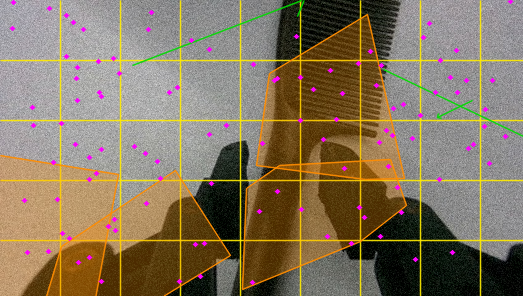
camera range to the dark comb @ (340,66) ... 5 inches
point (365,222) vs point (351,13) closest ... Point (365,222)
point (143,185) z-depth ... 5 inches
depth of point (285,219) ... 4 inches
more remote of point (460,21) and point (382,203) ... Point (460,21)
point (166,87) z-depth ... 5 inches
